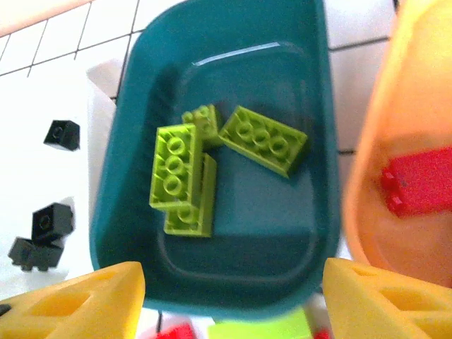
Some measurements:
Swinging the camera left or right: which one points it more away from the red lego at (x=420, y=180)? Left
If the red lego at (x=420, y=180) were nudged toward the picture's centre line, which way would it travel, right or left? Left
